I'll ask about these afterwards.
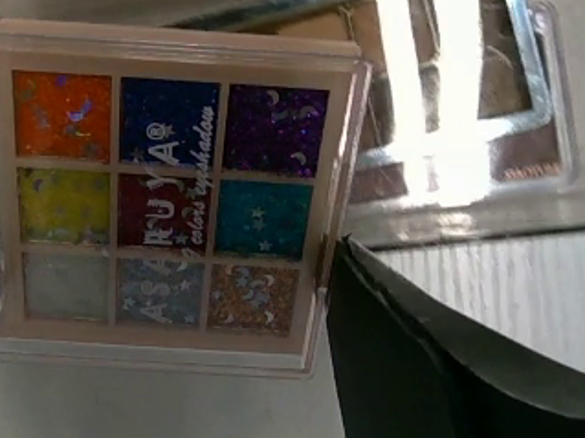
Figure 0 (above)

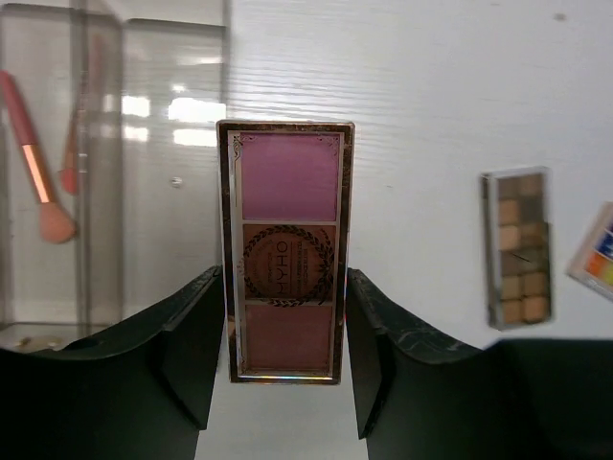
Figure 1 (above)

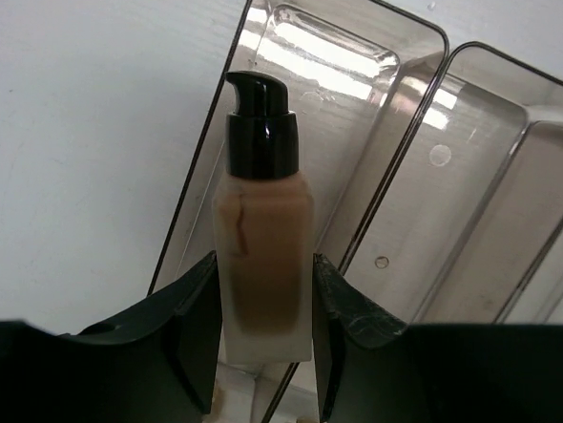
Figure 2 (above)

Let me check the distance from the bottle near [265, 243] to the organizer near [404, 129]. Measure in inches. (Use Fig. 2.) 5.0
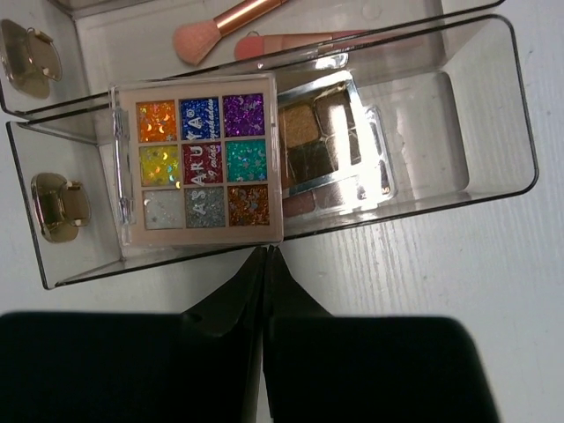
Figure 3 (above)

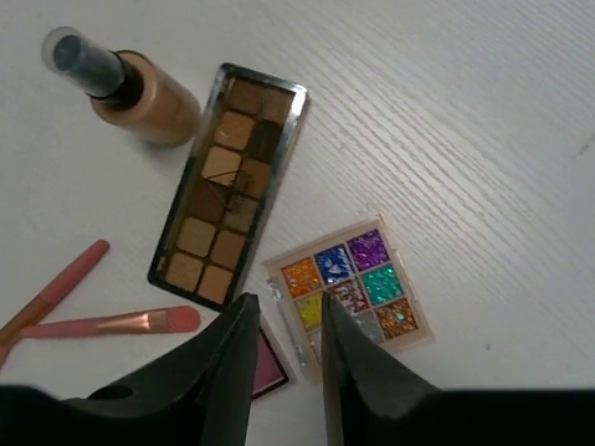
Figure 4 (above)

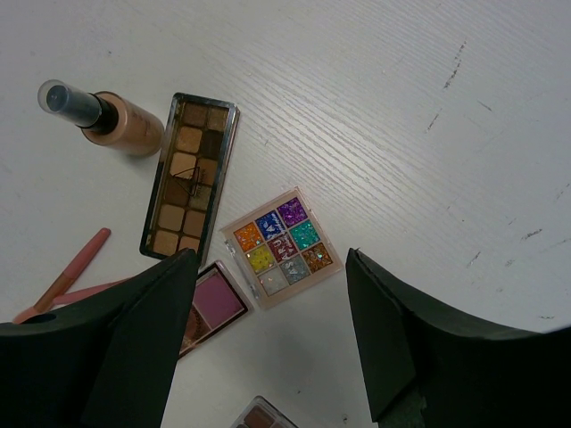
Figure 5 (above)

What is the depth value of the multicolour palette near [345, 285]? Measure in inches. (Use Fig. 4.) 10.0
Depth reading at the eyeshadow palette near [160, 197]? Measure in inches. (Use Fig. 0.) 5.4
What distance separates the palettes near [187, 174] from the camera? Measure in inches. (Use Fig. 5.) 10.7
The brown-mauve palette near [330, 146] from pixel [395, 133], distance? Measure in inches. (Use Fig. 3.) 2.1
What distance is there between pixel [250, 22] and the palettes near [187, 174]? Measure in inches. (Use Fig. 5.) 5.0
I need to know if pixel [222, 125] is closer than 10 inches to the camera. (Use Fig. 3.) Yep.
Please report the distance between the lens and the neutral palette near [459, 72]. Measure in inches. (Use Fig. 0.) 7.7
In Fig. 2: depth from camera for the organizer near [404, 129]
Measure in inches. 8.2
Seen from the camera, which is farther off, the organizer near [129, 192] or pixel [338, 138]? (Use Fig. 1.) organizer near [129, 192]
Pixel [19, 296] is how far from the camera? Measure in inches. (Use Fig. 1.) 10.7
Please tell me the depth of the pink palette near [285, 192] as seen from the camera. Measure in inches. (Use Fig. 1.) 5.3
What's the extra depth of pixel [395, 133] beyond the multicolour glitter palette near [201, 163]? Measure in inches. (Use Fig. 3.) 2.3
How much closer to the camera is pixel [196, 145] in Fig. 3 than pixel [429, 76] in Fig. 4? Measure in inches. 4.4
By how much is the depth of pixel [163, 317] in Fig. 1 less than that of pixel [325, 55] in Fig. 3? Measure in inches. 2.3
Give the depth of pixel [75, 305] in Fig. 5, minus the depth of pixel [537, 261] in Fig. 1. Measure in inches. -8.7
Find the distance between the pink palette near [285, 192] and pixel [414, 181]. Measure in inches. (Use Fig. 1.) 7.3
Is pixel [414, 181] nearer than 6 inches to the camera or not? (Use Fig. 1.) Nope.
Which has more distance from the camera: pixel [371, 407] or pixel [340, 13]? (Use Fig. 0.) pixel [340, 13]
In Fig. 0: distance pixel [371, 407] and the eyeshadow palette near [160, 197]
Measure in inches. 2.1
